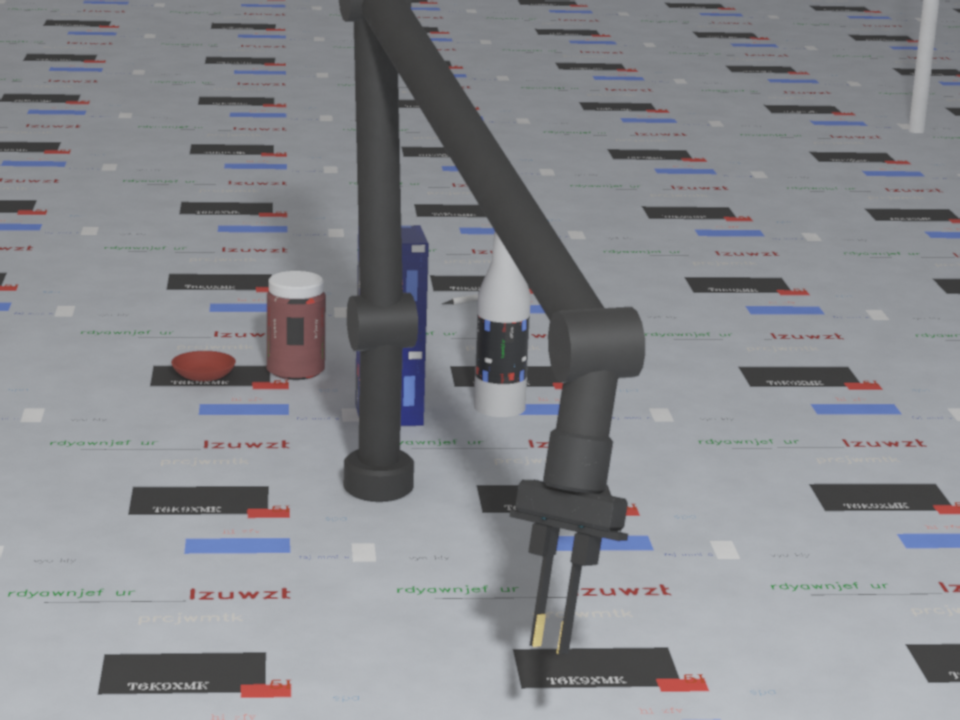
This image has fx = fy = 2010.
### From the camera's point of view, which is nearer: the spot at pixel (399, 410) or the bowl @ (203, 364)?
the spot at pixel (399, 410)

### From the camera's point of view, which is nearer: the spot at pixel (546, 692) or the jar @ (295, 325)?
the spot at pixel (546, 692)

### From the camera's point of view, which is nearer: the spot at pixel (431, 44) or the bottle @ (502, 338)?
the spot at pixel (431, 44)

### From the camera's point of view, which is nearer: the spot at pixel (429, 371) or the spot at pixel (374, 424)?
the spot at pixel (374, 424)

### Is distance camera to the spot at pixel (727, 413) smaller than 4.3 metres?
yes

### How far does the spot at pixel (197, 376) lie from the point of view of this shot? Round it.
2.4 metres

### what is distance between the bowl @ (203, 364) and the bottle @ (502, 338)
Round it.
0.4 metres

